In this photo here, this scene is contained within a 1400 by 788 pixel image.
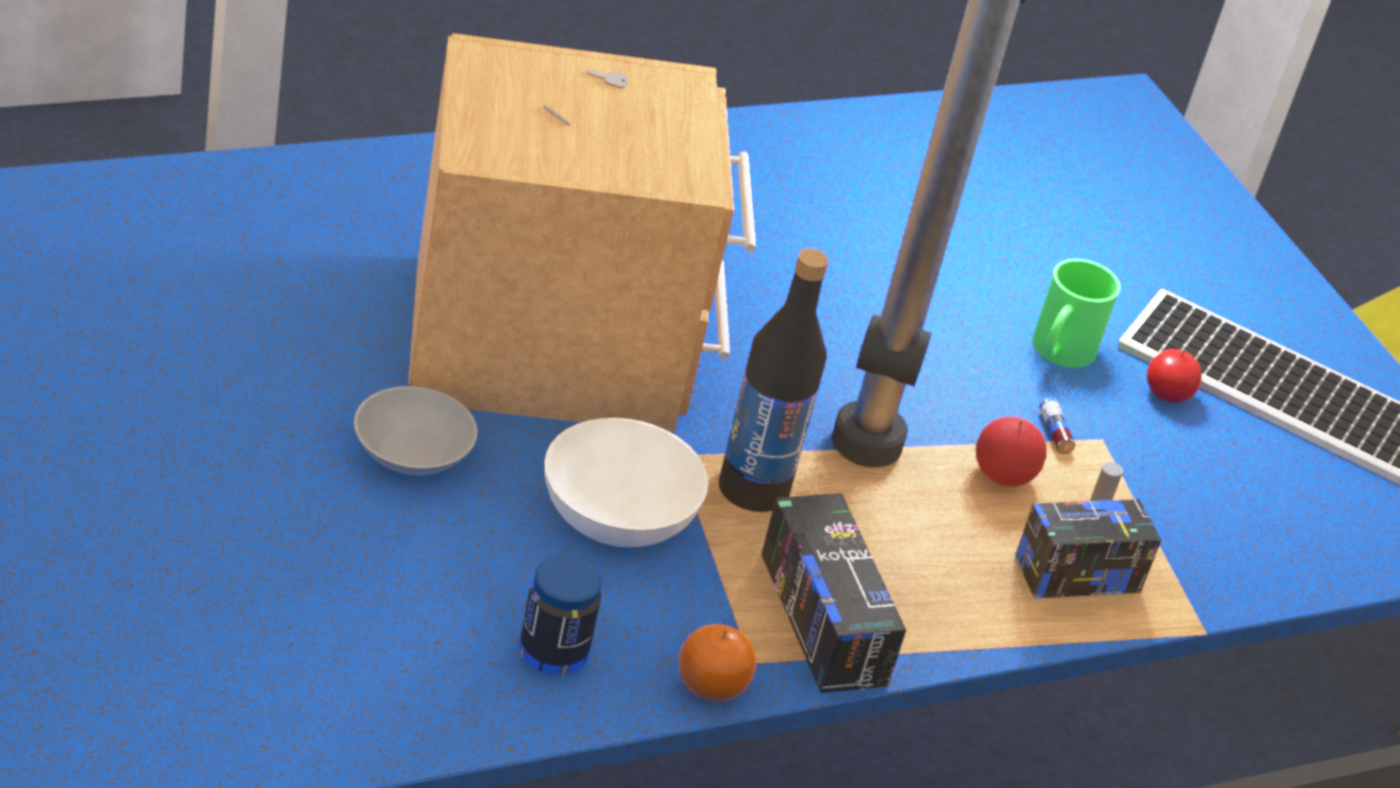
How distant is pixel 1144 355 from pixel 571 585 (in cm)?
88.7

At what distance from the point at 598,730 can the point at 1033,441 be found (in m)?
0.613

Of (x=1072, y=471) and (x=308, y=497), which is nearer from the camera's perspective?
(x=308, y=497)

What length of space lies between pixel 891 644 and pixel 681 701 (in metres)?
0.206

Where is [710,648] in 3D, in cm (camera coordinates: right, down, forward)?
(1.0, 23.6, 242.4)

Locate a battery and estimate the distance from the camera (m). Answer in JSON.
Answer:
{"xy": [1057, 426], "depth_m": 2.843}

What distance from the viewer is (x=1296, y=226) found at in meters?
4.804

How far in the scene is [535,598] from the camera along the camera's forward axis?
94.72 inches

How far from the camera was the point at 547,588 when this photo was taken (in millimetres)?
2392

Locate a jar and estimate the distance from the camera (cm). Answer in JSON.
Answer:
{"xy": [560, 615], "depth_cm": 239.6}

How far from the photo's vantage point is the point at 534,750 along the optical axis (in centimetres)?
237.5

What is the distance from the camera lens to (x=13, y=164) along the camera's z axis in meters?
4.263

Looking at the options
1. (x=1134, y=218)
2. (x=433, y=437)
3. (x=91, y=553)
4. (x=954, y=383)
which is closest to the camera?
(x=91, y=553)

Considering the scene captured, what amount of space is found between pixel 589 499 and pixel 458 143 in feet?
1.252

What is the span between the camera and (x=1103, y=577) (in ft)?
8.712

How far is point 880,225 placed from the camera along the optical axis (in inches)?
122.41

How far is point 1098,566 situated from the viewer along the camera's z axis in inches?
104.02

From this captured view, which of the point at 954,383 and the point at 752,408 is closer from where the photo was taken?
the point at 752,408

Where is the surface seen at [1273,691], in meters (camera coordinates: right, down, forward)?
(0.842, 0.437, 3.836)
